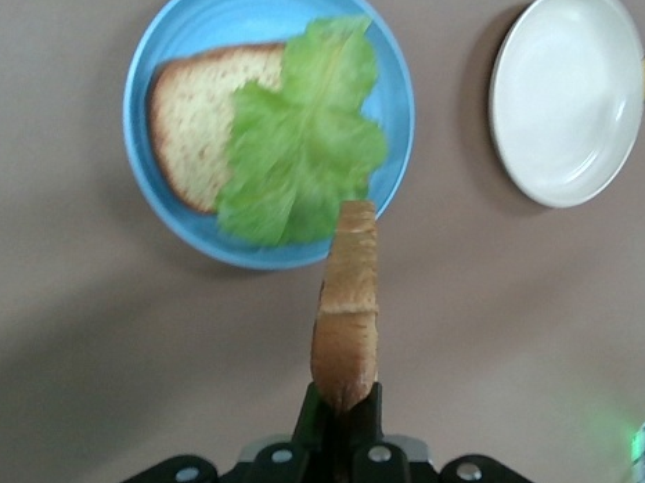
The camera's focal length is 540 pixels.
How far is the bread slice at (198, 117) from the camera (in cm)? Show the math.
Actual size ≈ 9.6 cm
Endpoints: (166, 179), (237, 45)
Size in the image = √((237 − 166)² + (179 − 45)²) = 152 px
Distance = focal length × actual size ÷ size in the image = 540 × 9.6 ÷ 152 = 34.1 cm
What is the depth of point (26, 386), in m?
0.33
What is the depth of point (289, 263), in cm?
37.8
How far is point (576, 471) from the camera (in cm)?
64.1
